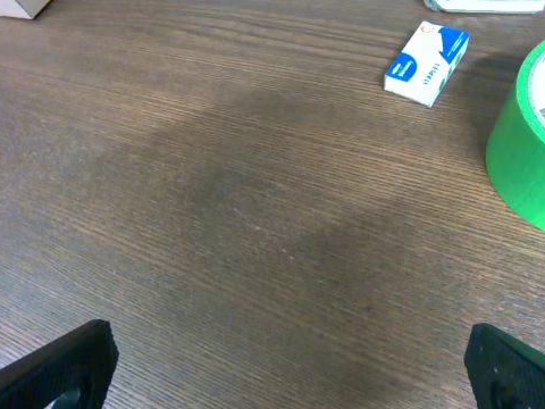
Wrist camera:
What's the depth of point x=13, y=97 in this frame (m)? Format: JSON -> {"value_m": 0.314}
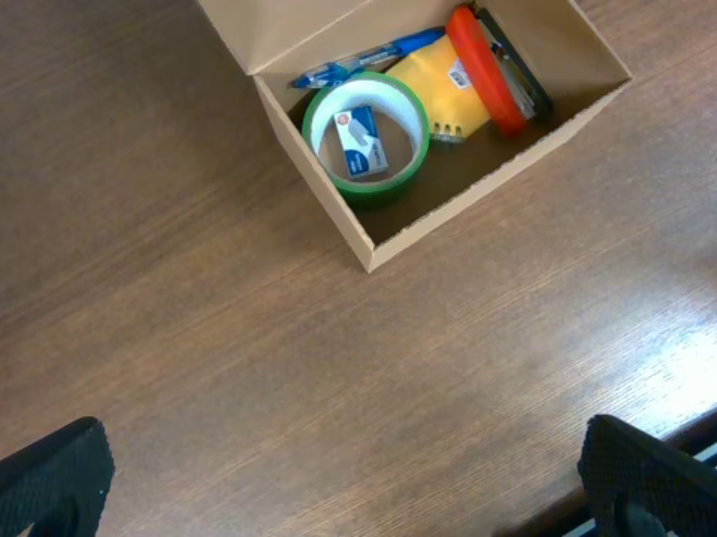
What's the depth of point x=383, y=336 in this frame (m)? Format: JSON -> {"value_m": 0.374}
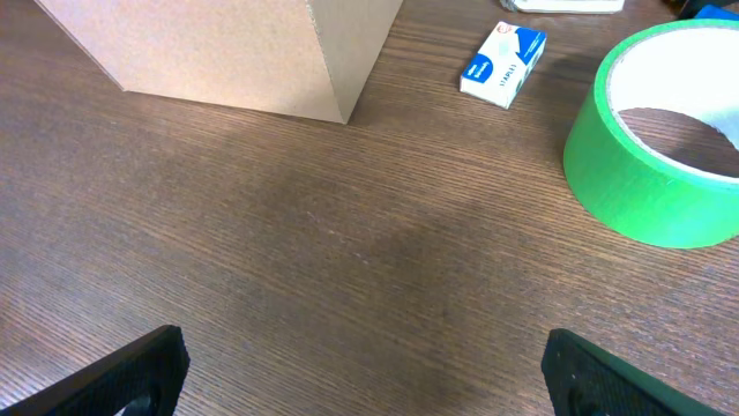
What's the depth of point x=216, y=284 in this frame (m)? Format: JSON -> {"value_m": 0.204}
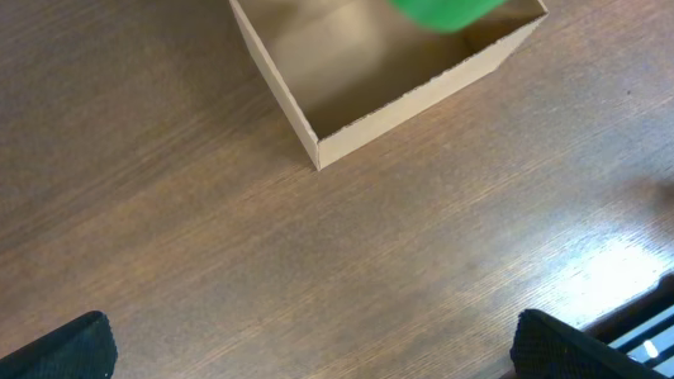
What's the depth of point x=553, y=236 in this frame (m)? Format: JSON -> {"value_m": 0.380}
